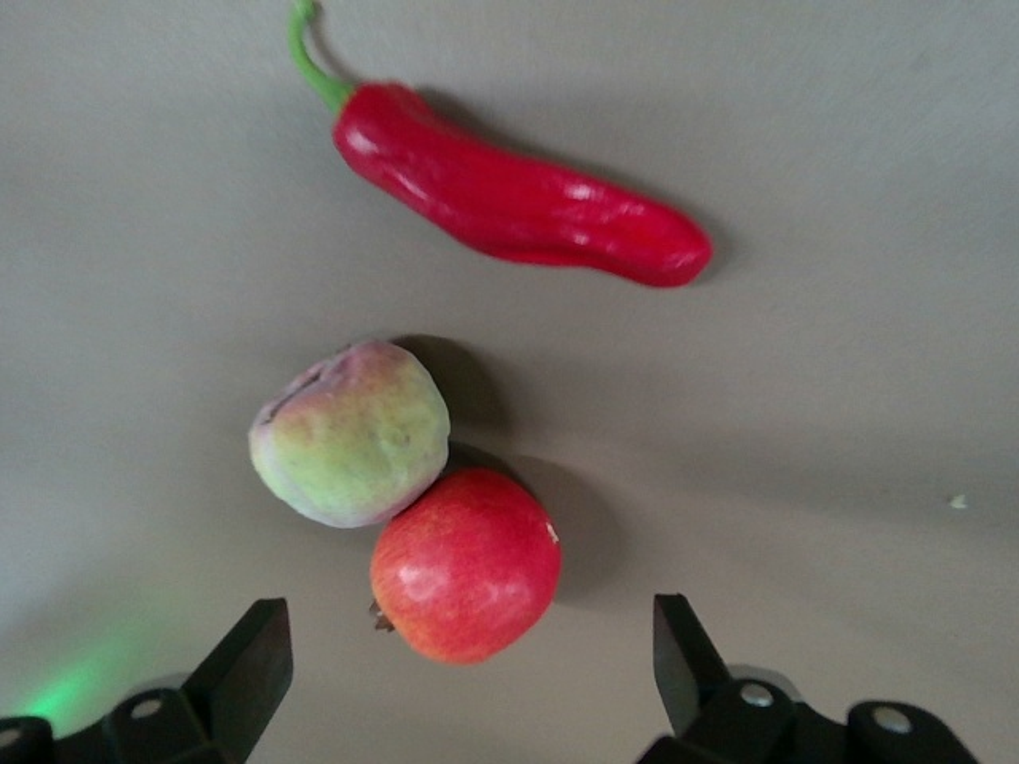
<question>will need to grip the pomegranate at column 468, row 561, how wide is it
Measure in centimeters.</question>
<answer>about 7.7 cm</answer>
<question>What is the depth value of the pomegranate at column 468, row 561? Measure in centimeters.</question>
<answer>about 23.4 cm</answer>
